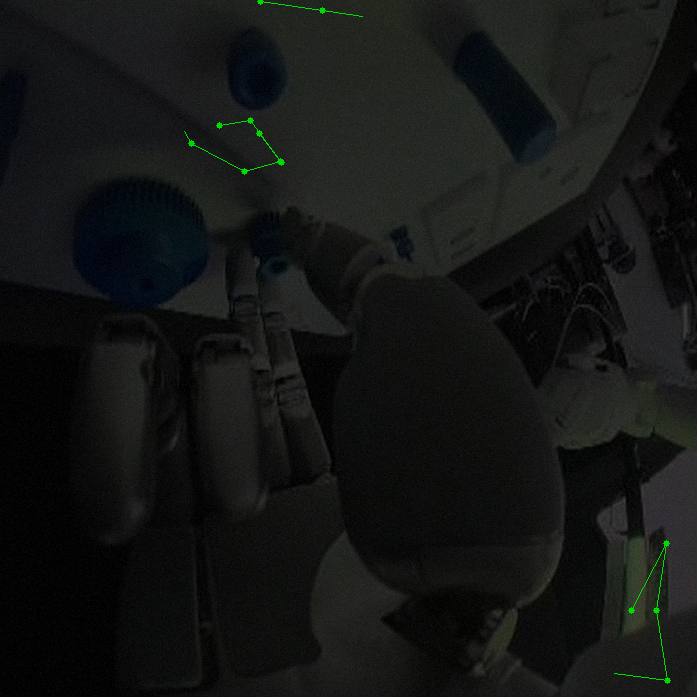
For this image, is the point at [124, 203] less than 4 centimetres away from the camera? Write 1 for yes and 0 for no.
0
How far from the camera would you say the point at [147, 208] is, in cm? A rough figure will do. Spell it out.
Seven centimetres
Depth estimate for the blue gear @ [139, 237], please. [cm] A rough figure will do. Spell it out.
Eight centimetres
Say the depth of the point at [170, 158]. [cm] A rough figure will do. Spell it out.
Seven centimetres
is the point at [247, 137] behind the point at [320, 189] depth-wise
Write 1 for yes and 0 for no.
0
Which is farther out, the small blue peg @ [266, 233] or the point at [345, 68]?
The small blue peg @ [266, 233]
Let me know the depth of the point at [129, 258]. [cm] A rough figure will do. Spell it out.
Seven centimetres
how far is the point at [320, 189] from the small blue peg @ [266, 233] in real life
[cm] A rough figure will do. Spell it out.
Three centimetres
